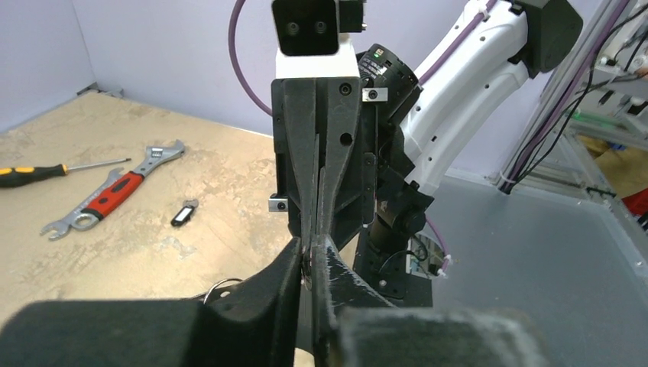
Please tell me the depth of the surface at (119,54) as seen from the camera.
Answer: 30.6 in.
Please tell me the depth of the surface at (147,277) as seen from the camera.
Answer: 17.5 in.
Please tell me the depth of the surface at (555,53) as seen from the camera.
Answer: 14.3 in.
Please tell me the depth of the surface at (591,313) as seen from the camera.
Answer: 20.1 in.
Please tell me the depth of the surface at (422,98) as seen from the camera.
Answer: 14.2 in.
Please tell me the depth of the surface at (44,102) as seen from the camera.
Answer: 28.2 in.
